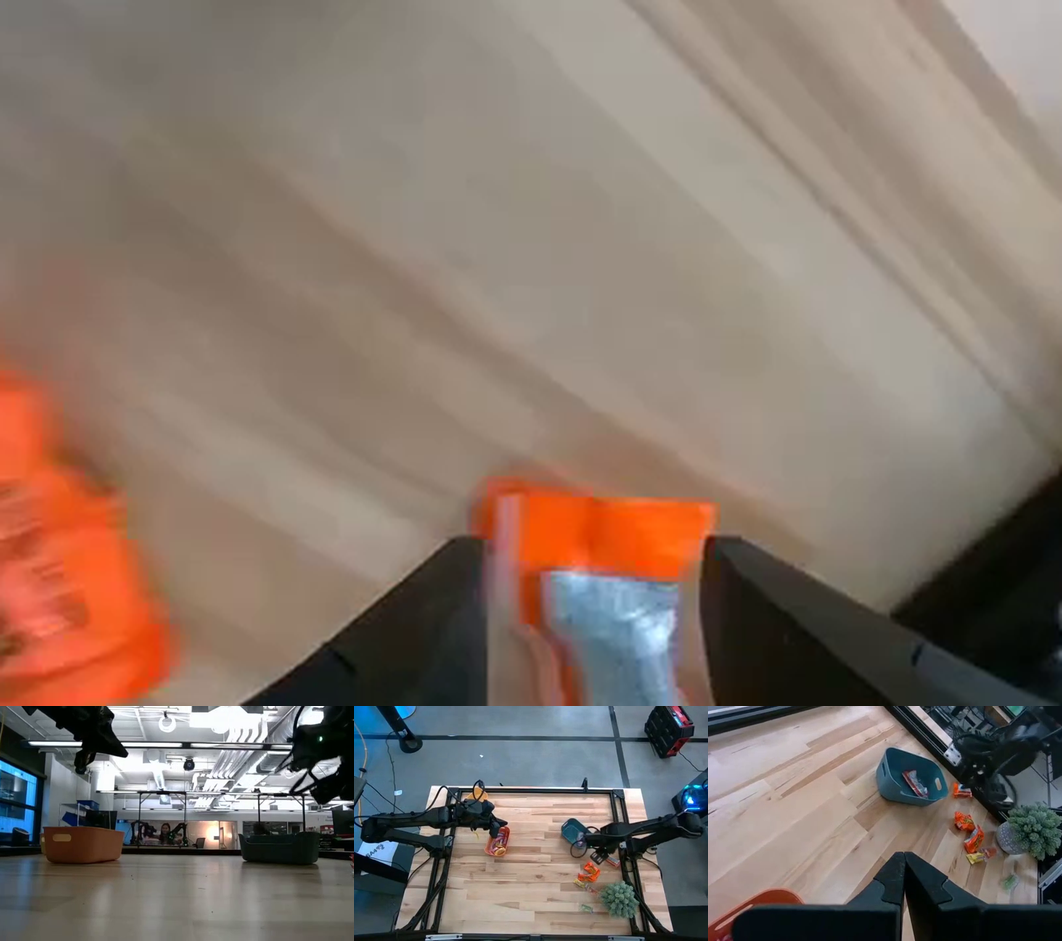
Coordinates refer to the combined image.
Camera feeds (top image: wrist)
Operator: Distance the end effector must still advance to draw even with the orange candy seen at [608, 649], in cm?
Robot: 2.7
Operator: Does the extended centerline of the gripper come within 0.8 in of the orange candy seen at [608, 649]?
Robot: no
